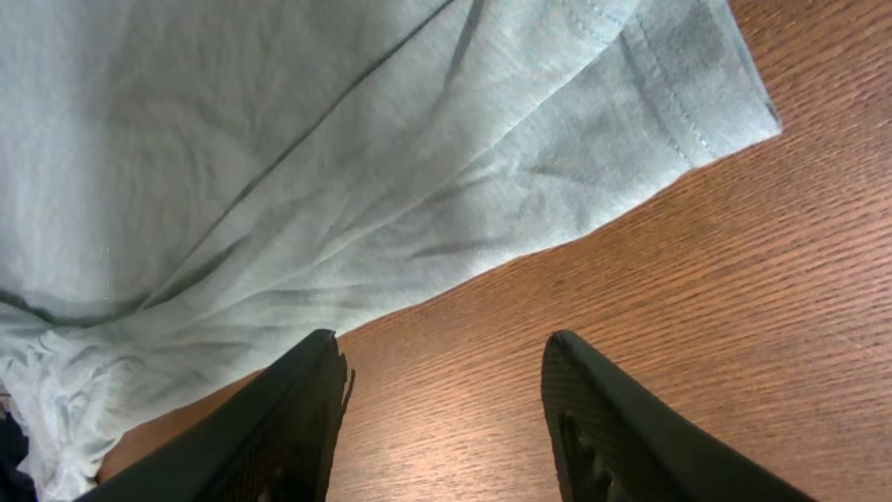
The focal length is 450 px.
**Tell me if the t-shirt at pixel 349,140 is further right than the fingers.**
nope

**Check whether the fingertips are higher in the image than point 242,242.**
nope

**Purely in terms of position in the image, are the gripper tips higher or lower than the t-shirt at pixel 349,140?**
lower

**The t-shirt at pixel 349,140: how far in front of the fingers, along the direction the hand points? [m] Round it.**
0.12 m

